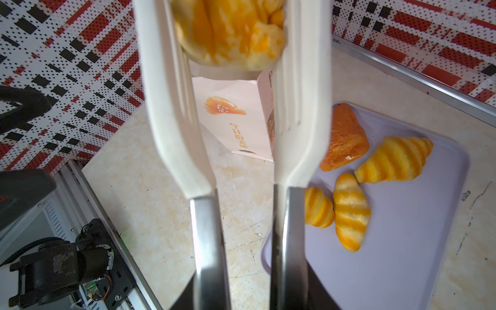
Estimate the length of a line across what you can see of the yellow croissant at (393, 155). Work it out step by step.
Physical size ≈ 7.7 cm
Edge pixels: (392, 136), (395, 180)
Apparent size = √((395 - 392)² + (180 - 136)²) = 44 px
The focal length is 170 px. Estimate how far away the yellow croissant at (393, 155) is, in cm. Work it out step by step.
Depth = focal length · physical size / apparent size = 170 · 7.7 / 44 = 29.8 cm
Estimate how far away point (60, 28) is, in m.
0.37
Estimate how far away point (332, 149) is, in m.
0.35
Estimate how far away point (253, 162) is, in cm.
41.5
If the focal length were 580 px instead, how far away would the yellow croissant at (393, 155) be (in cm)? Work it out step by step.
Depth = focal length · physical size / apparent size = 580 · 7.7 / 44 = 101.5 cm
